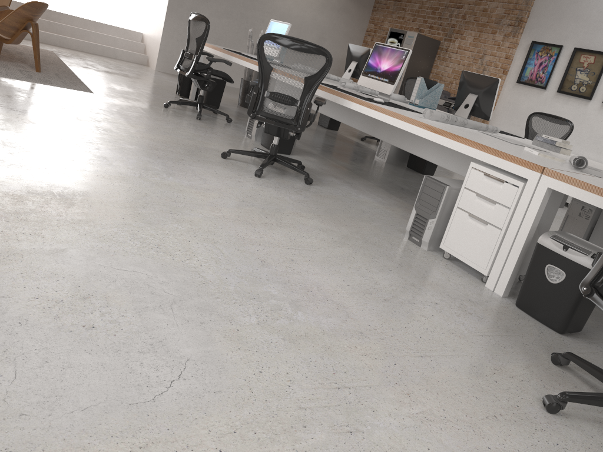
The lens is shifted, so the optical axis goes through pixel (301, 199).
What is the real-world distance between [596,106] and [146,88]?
610cm

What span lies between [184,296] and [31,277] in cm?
54

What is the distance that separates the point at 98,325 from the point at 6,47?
6.59 meters

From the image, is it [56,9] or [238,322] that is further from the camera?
[56,9]

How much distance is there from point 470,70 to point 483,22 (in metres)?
0.81

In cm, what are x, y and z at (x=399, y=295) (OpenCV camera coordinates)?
(49, 48, 262)

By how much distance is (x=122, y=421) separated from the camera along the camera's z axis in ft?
4.42

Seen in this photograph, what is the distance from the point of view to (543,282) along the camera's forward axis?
276 centimetres

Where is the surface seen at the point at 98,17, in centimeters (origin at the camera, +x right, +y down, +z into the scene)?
(-432, -388, 1110)

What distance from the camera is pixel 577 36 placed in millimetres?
7424

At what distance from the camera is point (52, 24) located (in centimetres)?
879

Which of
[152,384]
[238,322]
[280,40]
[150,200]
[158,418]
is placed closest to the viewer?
[158,418]

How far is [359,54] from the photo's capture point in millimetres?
6772

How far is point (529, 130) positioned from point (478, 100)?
1472 mm

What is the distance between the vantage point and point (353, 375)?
1.83 metres

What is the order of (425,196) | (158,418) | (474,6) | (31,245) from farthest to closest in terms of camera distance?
(474,6) > (425,196) > (31,245) > (158,418)

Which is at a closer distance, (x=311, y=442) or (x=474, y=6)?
(x=311, y=442)

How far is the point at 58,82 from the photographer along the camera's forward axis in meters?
5.59

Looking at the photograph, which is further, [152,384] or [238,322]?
[238,322]

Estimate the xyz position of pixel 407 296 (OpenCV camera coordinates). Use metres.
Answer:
(0.53, 0.49, 2.63)

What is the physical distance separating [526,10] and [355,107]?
5394mm

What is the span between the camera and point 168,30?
8994 mm

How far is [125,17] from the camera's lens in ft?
35.7
